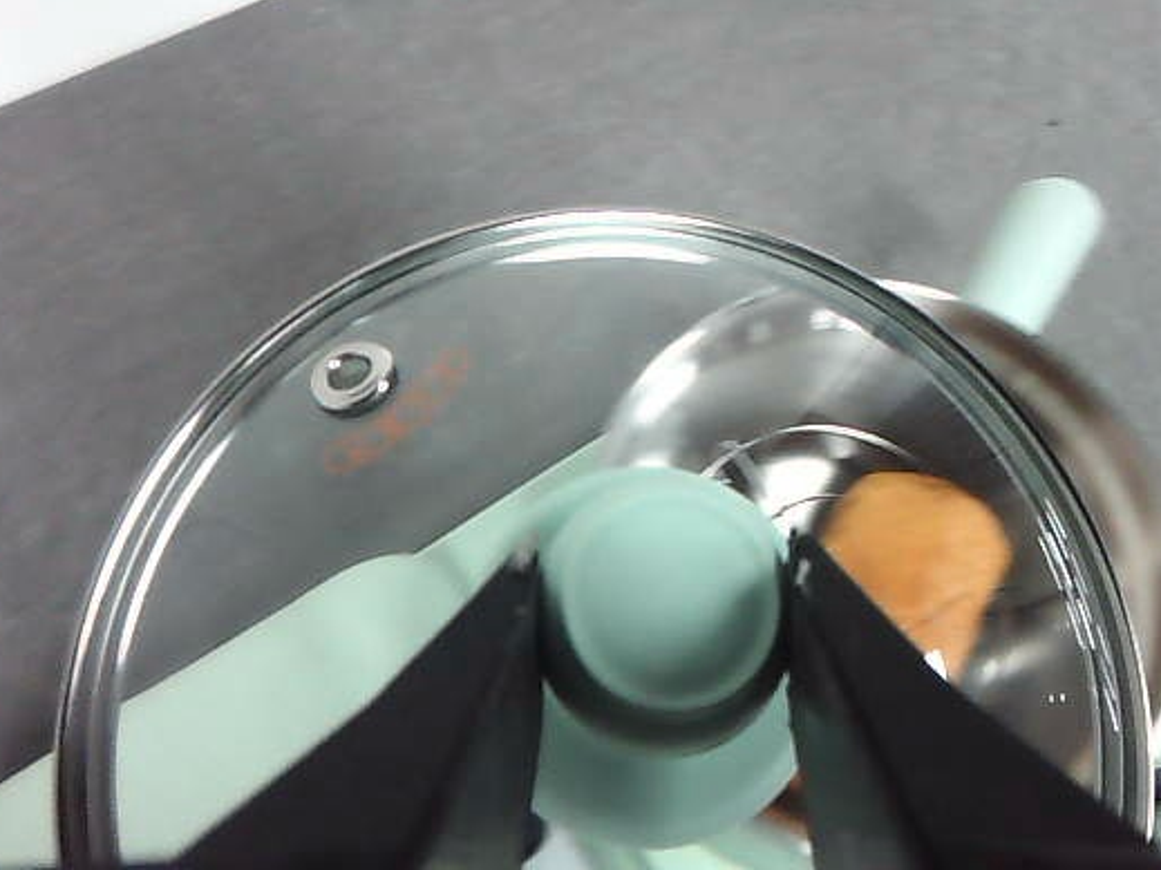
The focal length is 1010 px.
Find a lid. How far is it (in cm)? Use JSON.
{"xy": [470, 394], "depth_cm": 18.4}
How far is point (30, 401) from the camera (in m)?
0.41
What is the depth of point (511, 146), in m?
0.49
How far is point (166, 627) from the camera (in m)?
0.16
